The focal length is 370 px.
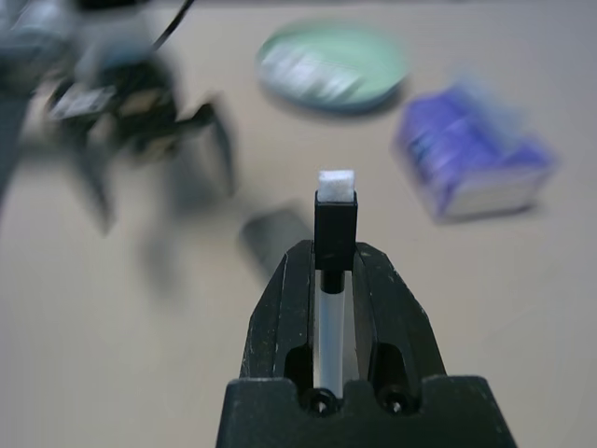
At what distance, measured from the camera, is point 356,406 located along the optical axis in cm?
6.1

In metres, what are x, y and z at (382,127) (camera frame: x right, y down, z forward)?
(0.105, -0.116, 0.444)

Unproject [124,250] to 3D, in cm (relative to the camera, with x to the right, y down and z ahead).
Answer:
(-13.7, 2.2, 28.9)

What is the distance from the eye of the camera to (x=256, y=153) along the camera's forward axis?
1.266 feet

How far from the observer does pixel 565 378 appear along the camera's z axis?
260 mm

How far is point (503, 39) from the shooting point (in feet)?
2.248

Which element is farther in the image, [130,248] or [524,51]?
[524,51]

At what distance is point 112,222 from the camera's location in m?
0.306

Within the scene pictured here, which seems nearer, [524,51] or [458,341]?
[458,341]

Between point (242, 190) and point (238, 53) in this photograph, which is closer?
point (242, 190)

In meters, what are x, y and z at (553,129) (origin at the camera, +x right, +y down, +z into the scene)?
(0.342, -0.125, 0.484)

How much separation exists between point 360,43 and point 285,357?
21.29 inches

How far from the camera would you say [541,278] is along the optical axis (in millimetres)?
317

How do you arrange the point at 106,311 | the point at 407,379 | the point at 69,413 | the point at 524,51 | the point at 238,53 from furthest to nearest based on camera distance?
the point at 524,51
the point at 238,53
the point at 106,311
the point at 69,413
the point at 407,379

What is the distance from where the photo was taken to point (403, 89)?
0.512 metres

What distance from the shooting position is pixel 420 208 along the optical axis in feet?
1.173

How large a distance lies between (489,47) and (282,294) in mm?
736

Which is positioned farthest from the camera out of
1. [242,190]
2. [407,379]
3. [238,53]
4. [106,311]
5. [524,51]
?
[524,51]

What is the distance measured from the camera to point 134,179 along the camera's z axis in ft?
1.118

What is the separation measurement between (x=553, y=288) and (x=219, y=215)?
0.967ft

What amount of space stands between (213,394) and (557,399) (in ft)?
0.763

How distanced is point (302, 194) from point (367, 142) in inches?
4.74

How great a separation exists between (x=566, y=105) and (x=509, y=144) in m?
0.339
